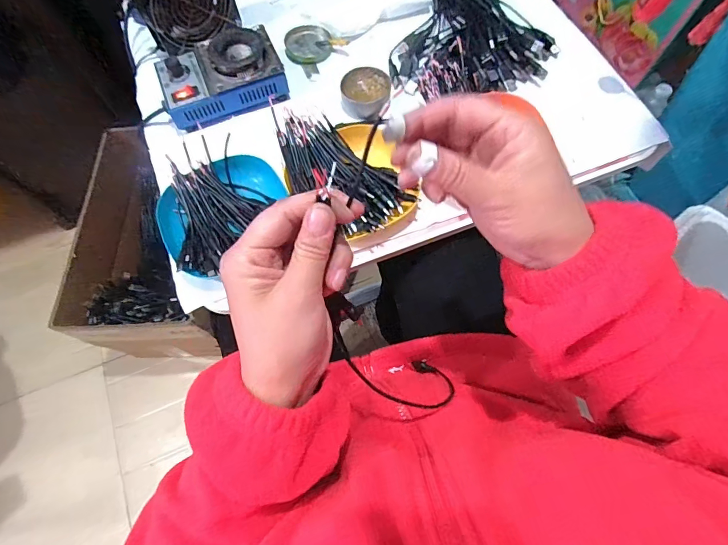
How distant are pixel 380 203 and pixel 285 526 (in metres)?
0.307

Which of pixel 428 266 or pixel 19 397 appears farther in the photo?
pixel 19 397

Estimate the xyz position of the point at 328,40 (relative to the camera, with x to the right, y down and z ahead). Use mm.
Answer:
(-49, -326, 575)

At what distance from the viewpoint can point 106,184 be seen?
847mm

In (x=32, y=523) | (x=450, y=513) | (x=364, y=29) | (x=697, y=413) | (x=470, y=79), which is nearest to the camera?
(x=450, y=513)

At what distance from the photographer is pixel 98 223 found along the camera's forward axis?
0.839 meters

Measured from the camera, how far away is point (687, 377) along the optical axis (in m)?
0.259

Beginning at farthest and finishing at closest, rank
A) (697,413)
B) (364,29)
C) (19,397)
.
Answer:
(19,397) > (364,29) > (697,413)

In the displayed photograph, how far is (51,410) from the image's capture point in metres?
0.936

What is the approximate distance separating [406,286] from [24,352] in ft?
3.280

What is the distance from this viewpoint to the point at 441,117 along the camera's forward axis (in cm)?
24.3

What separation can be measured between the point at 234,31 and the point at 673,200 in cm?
84.0

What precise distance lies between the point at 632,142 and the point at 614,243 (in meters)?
0.367

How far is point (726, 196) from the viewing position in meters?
0.724

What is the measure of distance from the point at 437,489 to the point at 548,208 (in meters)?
0.181

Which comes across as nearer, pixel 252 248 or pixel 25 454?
pixel 252 248

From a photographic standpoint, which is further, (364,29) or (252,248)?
(364,29)

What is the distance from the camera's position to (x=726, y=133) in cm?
66.6

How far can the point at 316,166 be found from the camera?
46.1 cm

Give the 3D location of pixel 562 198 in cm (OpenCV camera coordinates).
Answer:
(11.5, -4.3, 23.7)

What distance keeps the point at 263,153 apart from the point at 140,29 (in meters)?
0.327

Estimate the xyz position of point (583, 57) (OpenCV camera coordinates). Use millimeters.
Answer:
(293, -286, 545)

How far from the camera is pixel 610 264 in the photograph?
234 mm
